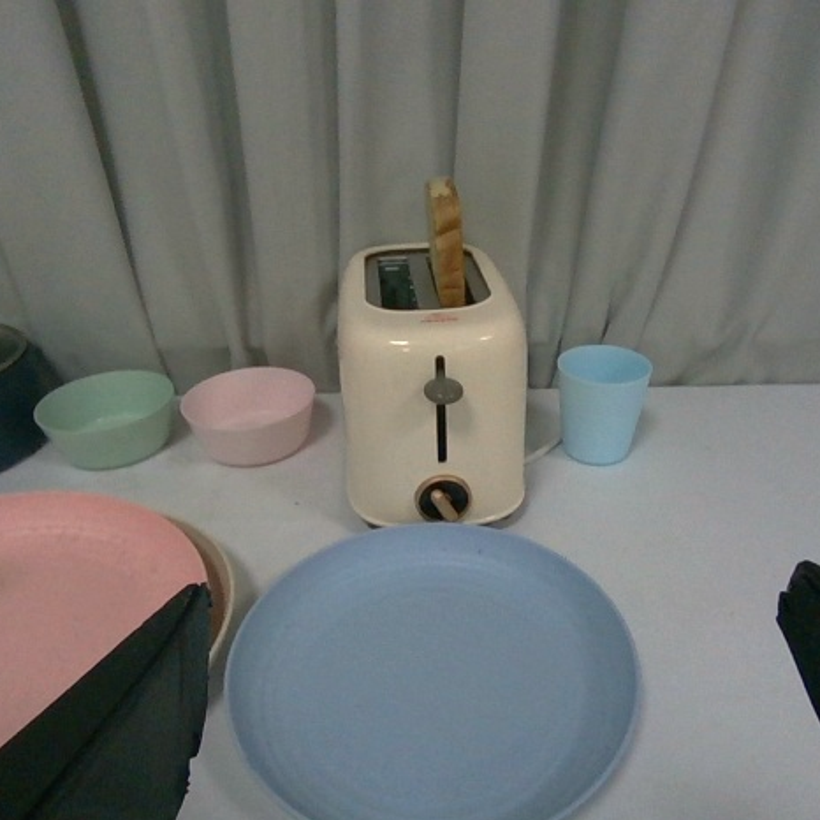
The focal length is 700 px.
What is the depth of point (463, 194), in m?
0.588
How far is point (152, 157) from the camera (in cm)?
58.9
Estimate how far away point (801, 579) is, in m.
0.095
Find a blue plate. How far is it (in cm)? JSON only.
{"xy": [428, 678], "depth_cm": 40.3}
